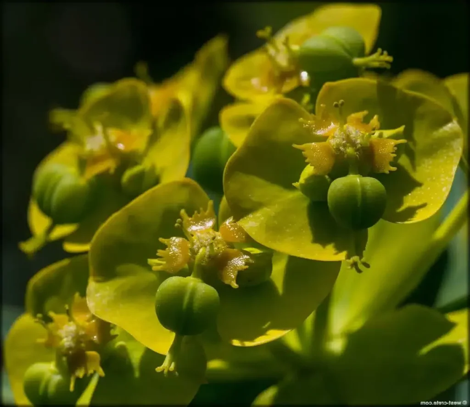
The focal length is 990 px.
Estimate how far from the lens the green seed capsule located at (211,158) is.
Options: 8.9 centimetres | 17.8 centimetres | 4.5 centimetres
8.9 centimetres
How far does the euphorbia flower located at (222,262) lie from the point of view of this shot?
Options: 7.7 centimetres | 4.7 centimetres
7.7 centimetres
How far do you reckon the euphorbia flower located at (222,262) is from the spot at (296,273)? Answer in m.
0.006 metres
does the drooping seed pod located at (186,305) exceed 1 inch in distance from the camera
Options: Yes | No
Yes
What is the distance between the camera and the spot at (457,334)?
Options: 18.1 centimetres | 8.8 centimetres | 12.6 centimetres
8.8 centimetres
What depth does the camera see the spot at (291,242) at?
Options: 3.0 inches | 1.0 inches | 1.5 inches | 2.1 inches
3.0 inches
